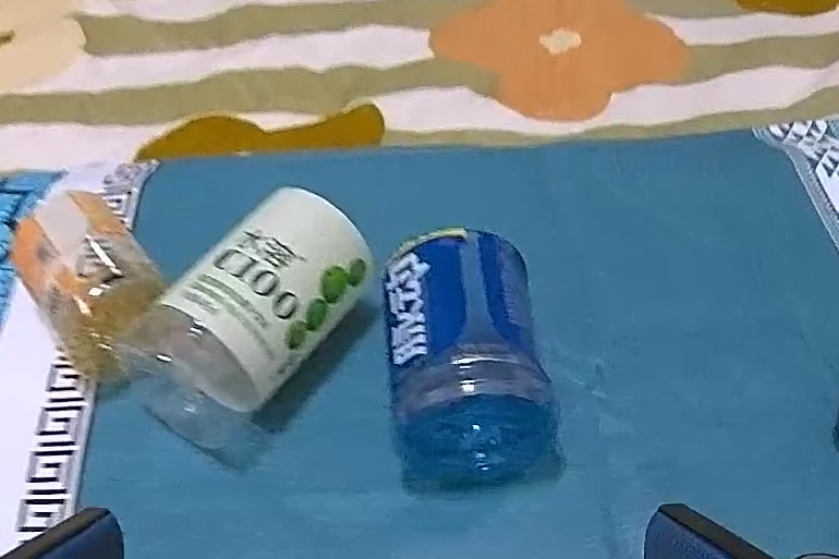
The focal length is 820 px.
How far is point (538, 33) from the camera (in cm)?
86.5
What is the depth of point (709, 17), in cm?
87.4
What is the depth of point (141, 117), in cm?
81.7
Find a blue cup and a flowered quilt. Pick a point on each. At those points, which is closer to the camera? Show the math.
Blue cup: pixel (470, 359), depth ≈ 29.2 cm
Flowered quilt: pixel (290, 32), depth ≈ 88.9 cm
Compare the depths: 29.2 < 88.9
Closer: blue cup
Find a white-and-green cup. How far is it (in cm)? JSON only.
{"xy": [269, 315], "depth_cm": 32.2}
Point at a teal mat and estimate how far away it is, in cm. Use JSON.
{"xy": [673, 270], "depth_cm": 39.6}
